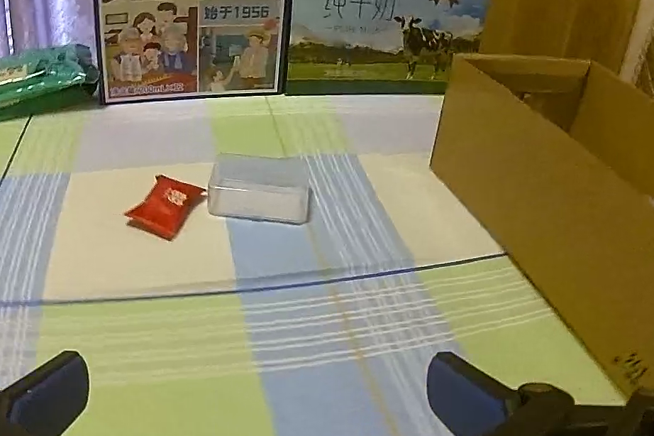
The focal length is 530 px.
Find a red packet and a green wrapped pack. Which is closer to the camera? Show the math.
Red packet: at (166, 206), depth ~ 43.3 cm
Green wrapped pack: at (8, 87), depth ~ 54.9 cm
Comparison: 43.3 < 54.9
Closer to the camera: red packet
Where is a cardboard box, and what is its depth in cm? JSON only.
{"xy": [569, 229], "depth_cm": 35.1}
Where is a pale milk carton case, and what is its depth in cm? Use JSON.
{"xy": [391, 16], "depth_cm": 60.5}
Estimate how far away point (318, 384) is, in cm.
32.3
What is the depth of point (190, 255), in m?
0.413
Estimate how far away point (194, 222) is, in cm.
44.4
